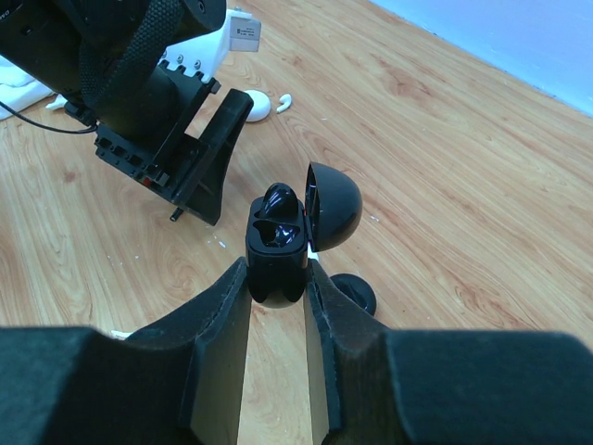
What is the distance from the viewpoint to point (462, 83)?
0.514 meters

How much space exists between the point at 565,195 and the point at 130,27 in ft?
1.425

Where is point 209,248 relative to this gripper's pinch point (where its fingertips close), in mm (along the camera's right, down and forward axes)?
(-72, 7, 189)

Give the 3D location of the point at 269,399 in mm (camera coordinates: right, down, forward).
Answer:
(-18, 130, 260)

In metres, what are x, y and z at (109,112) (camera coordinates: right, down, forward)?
(-0.115, -0.067, 0.223)

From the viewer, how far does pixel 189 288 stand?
31.2cm

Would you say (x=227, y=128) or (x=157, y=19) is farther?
(x=227, y=128)

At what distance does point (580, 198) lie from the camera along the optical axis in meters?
0.382

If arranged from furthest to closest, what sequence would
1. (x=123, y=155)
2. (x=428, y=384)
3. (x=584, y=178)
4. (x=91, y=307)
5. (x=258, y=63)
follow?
1. (x=258, y=63)
2. (x=584, y=178)
3. (x=91, y=307)
4. (x=123, y=155)
5. (x=428, y=384)

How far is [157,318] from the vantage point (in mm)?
296

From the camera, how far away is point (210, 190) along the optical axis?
307 millimetres

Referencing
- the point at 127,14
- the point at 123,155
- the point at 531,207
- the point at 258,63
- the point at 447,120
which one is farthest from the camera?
the point at 258,63

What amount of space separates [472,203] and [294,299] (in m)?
0.316

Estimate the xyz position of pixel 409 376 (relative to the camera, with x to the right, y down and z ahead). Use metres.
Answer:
(0.010, 0.014, 0.032)

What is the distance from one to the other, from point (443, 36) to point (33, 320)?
2.326ft

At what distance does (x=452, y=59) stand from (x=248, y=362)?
533mm

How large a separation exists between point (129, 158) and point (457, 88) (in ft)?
1.476

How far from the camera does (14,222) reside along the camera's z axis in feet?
1.161

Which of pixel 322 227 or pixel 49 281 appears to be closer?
pixel 322 227

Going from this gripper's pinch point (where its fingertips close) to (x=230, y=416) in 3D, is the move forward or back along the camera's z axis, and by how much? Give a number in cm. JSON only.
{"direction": "back", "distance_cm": 5.3}

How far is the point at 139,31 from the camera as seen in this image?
171mm

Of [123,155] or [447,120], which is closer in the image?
[123,155]

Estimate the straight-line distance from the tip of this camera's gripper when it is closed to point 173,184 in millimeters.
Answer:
145

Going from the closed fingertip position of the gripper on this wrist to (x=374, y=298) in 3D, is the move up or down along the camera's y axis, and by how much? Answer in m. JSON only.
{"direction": "down", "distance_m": 0.044}

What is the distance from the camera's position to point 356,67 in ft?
1.761

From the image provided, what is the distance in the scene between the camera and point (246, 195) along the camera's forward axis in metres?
0.379

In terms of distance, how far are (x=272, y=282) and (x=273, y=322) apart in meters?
0.187
